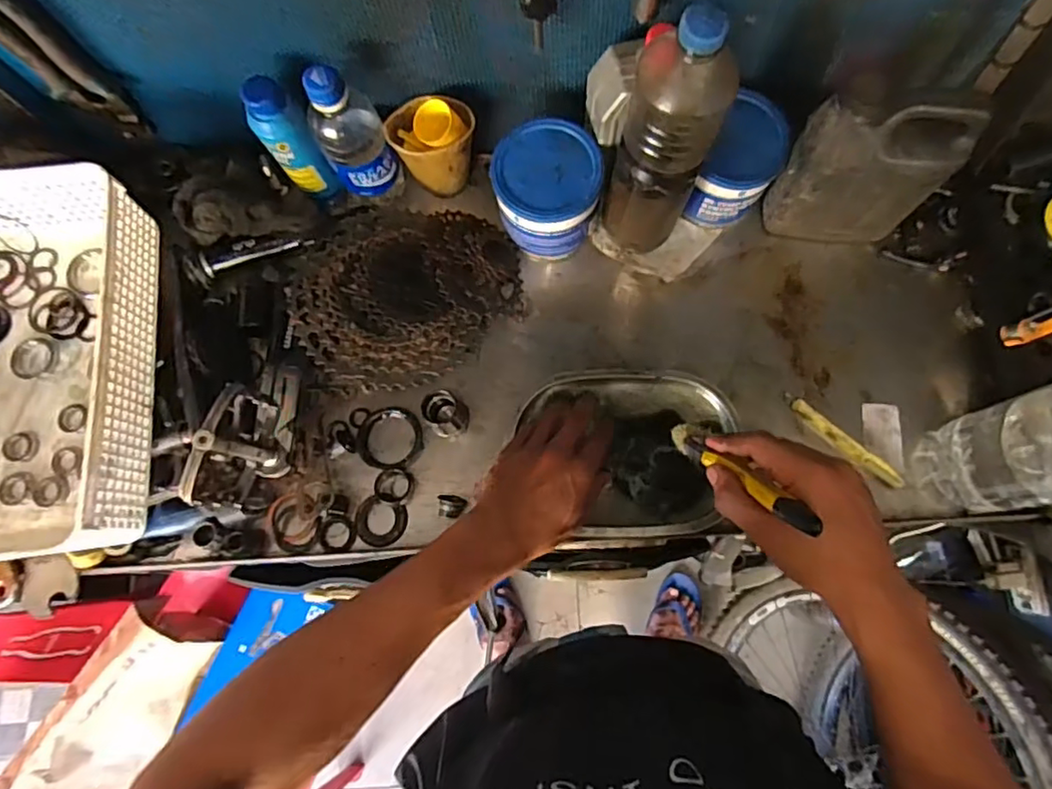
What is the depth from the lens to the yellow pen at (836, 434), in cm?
58.6
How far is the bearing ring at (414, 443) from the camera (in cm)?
58.2
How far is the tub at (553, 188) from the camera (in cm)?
59.5
